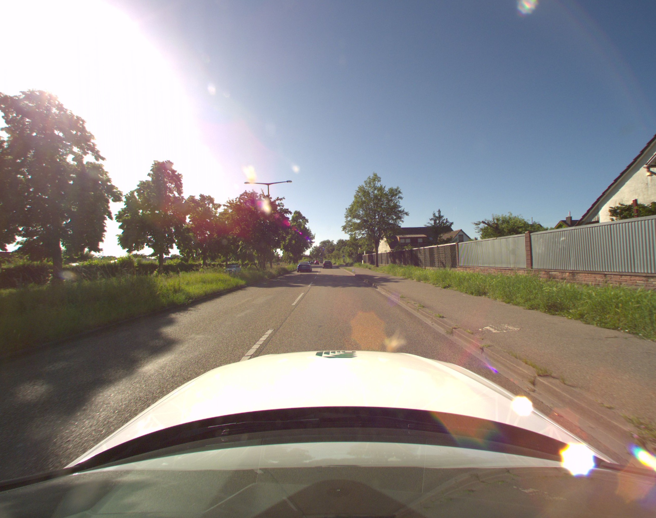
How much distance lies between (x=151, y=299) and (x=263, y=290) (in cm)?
590

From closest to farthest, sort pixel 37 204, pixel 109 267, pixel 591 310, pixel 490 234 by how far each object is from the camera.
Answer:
pixel 591 310 → pixel 490 234 → pixel 37 204 → pixel 109 267

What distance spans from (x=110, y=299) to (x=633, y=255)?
1525 cm

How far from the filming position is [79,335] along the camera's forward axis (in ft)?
16.5

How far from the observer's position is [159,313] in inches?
286

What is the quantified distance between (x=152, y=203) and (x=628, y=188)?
131 ft

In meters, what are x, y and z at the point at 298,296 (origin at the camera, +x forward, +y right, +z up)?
(10.30, -1.42, -1.63)

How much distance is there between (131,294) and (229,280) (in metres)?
6.90

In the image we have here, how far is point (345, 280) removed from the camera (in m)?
18.8

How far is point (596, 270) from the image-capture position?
8340 mm

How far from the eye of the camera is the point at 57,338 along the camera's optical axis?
15.3ft

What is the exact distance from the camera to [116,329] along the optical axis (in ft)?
19.1

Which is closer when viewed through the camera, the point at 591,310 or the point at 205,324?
the point at 591,310

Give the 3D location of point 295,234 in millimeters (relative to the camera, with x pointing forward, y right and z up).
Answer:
(60552, -9022, 5513)

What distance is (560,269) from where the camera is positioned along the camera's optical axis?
965 centimetres

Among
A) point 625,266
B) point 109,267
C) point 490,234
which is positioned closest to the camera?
point 625,266

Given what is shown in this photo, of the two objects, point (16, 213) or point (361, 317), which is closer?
point (361, 317)

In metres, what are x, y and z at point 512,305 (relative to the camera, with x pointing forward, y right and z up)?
(6.45, 4.74, -1.24)

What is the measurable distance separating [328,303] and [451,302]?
394 cm

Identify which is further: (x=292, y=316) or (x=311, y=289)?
(x=311, y=289)

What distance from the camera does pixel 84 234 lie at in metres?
19.3

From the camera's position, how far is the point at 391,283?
1348 centimetres

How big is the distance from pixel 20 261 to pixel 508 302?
108ft
